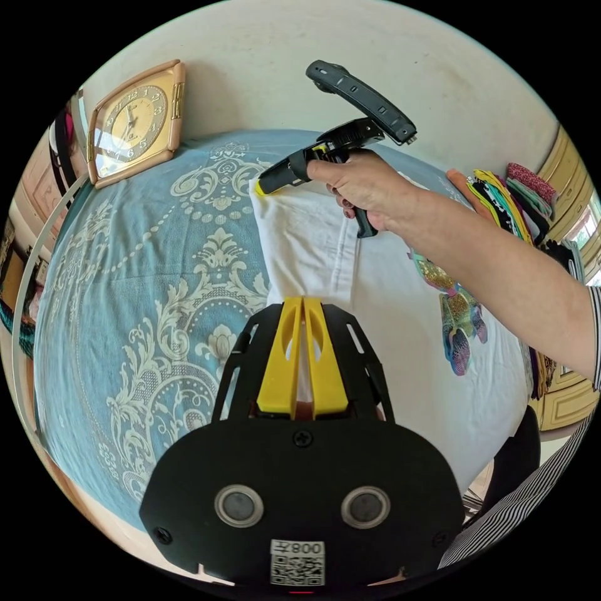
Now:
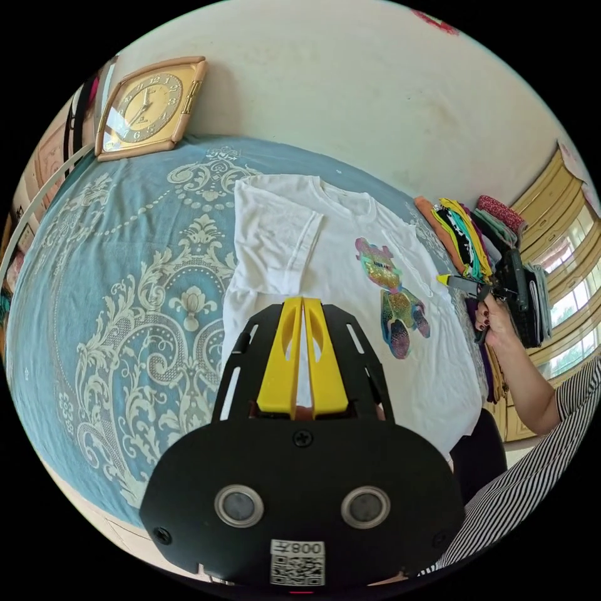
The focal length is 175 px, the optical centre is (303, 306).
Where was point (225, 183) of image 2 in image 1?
[237, 185]
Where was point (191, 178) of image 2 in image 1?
[197, 187]
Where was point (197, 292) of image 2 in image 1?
[226, 332]
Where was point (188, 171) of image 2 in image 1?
[192, 179]
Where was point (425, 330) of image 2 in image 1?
[483, 335]
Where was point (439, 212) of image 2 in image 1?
[474, 185]
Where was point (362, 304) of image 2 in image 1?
[422, 316]
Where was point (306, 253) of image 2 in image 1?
[351, 260]
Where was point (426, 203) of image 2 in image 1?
[460, 176]
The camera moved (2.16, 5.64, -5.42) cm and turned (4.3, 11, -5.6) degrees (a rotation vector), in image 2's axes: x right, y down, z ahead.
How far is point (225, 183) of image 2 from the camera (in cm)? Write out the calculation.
Same point in image 1: (237, 185)
Lens distortion: too large to triangulate
Depth by eye ≈ 34.4 cm
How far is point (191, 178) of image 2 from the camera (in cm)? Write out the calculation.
Same point in image 1: (197, 187)
Lens distortion: too large to triangulate
Depth by eye ≈ 31.8 cm
